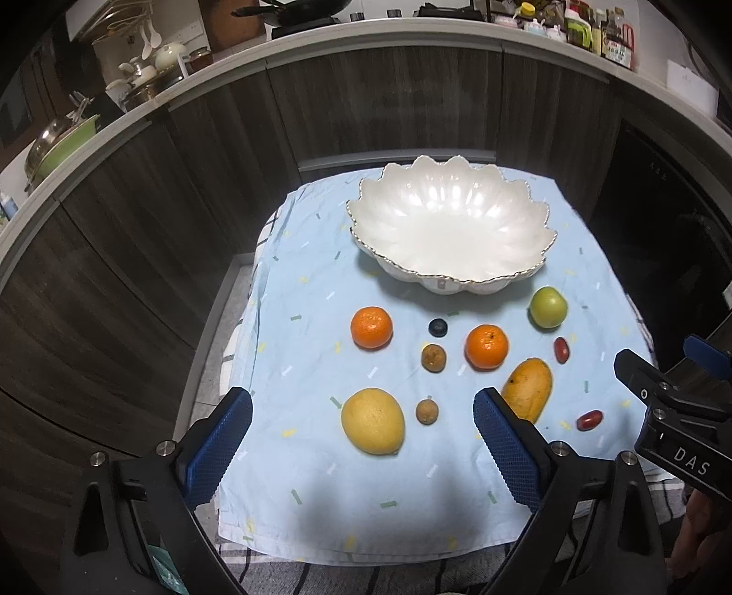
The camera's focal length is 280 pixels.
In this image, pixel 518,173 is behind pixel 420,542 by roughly 28.2 cm.
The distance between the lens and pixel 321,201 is 48.6 cm.
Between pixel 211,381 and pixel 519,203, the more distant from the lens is pixel 211,381.
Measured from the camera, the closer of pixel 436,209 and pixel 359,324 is pixel 359,324.
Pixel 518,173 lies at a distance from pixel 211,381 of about 105.6 cm.
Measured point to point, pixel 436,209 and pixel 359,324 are 25.3 cm apart.
